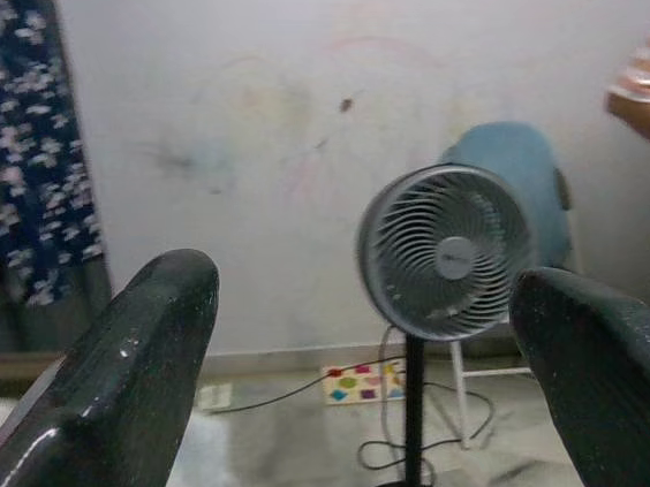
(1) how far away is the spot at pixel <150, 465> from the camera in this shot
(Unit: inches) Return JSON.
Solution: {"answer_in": 2.8}
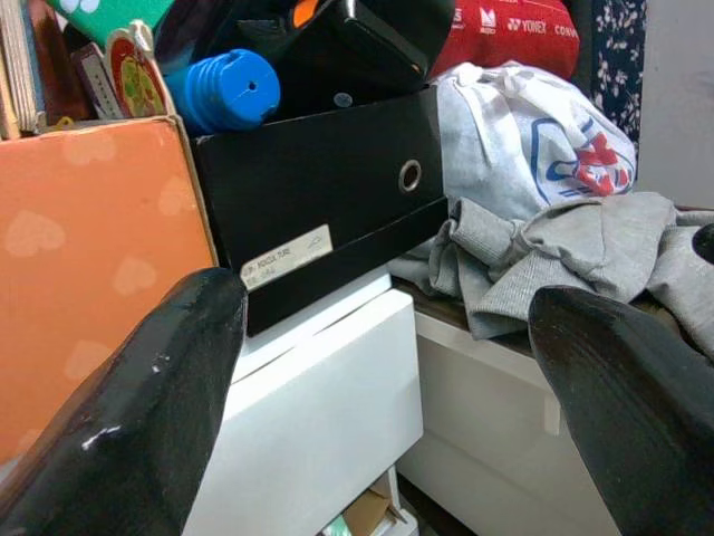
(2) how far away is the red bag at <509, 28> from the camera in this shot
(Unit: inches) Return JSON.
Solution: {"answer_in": 19.6}
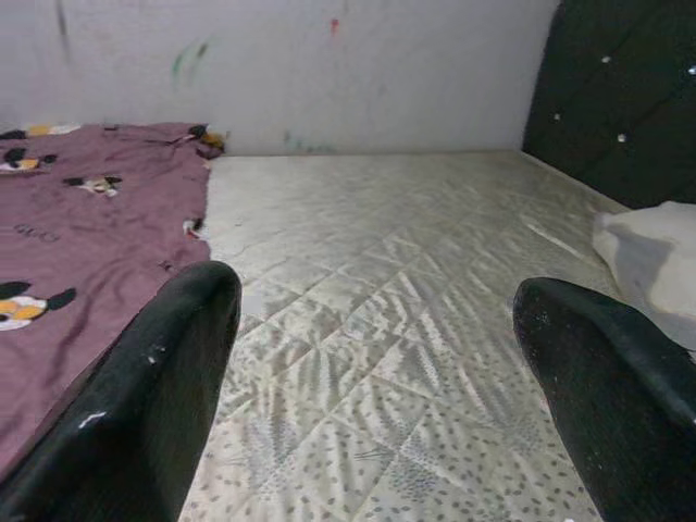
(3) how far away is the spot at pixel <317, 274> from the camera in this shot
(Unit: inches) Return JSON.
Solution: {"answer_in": 31.7}
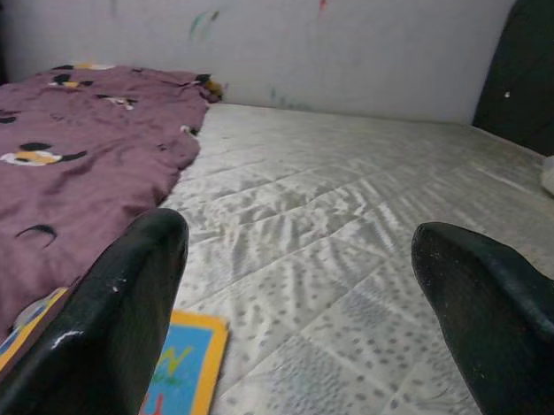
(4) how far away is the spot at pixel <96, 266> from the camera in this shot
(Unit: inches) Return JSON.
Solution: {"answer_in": 2.7}
